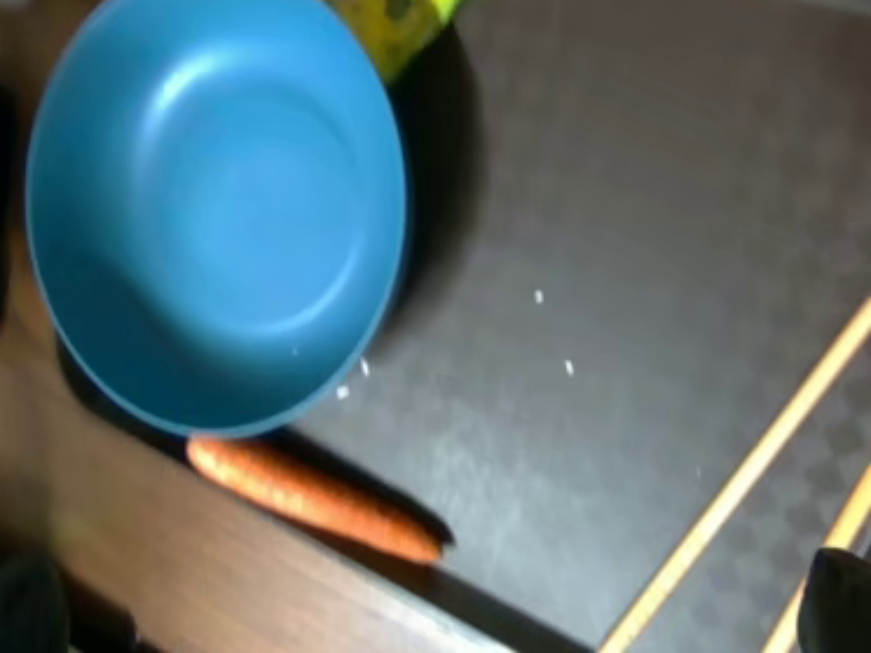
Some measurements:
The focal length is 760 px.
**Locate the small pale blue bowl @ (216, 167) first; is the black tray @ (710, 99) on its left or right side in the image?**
Right

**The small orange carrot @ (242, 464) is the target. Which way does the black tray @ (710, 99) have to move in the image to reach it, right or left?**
Left

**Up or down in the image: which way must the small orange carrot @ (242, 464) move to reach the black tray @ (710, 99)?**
Up

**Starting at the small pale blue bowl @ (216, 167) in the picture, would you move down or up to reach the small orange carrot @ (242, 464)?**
Down

